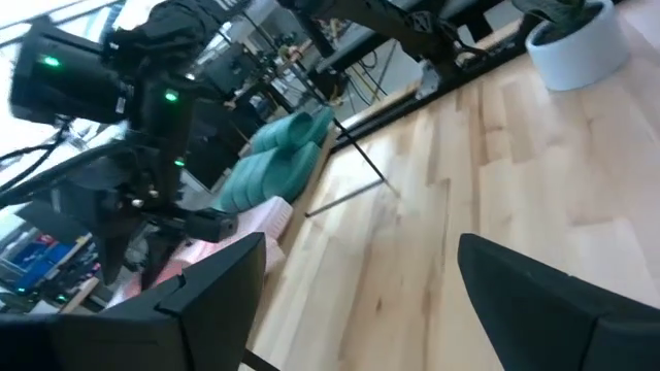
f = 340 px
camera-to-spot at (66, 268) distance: 2597 mm
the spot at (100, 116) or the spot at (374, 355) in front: the spot at (100, 116)
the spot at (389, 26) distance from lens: 580 mm
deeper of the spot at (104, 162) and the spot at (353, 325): the spot at (353, 325)
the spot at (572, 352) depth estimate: 63 mm
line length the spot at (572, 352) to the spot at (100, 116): 338 mm
